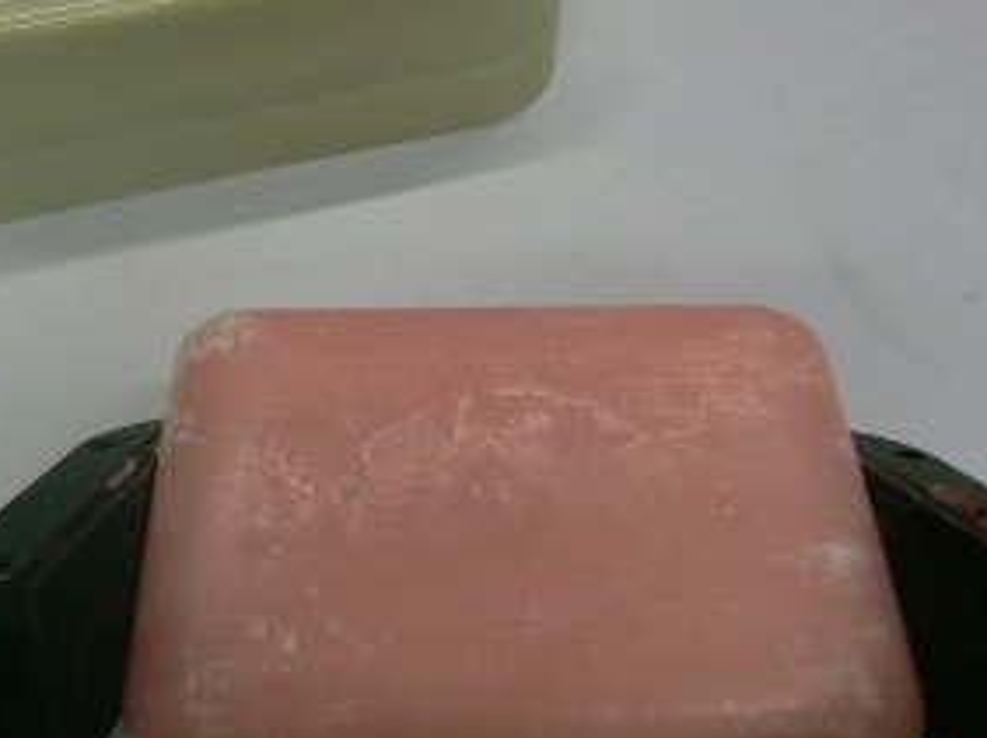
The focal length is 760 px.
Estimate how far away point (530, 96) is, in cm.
13.6
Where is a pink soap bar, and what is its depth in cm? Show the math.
Location: (516, 582)
Opposite edges: (147, 555), (875, 549)
Size in the image = √((875 − 147)² + (555 − 549)²) = 728 px
Physical size ≈ 6.9 cm
Distance = focal length × physical size / size in the image = 760 × 6.9 / 728 = 7.2 cm
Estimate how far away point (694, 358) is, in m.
0.077
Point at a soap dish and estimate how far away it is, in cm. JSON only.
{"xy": [36, 106], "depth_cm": 11.5}
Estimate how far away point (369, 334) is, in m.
0.080
